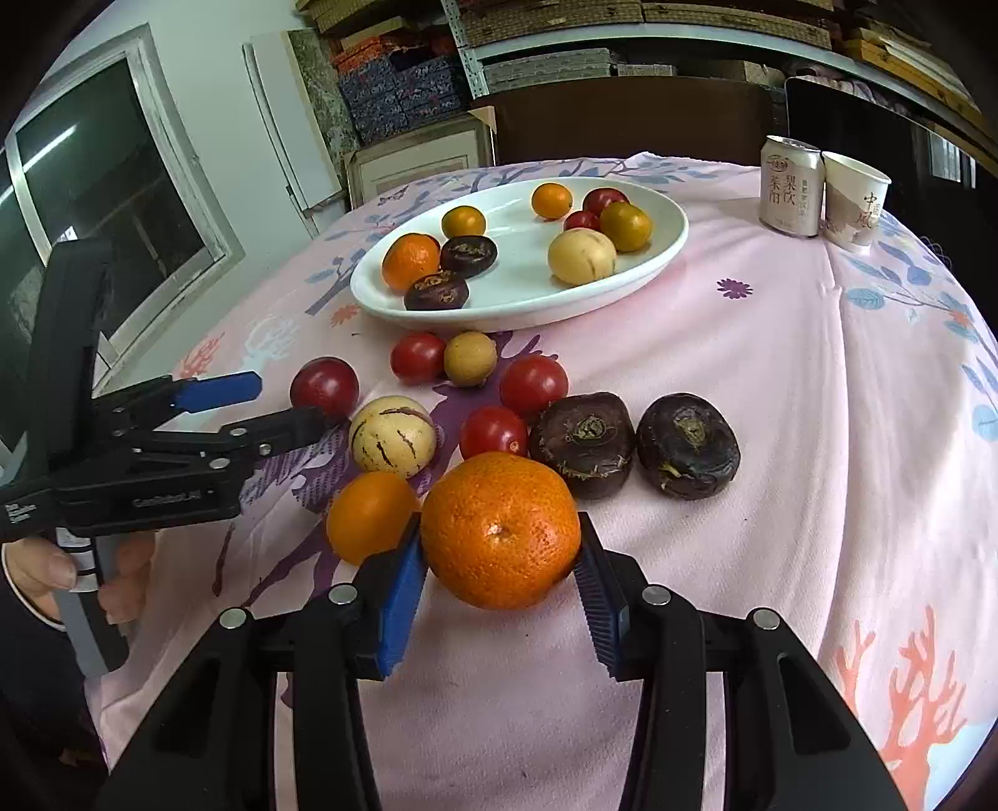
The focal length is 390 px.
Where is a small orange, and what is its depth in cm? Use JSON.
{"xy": [500, 533], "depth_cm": 9.8}
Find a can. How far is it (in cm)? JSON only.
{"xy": [791, 187], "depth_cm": 21.1}
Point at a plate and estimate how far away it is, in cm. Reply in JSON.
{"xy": [528, 305], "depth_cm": 17.7}
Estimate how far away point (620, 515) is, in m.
0.138
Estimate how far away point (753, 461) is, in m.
0.135
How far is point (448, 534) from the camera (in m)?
0.100
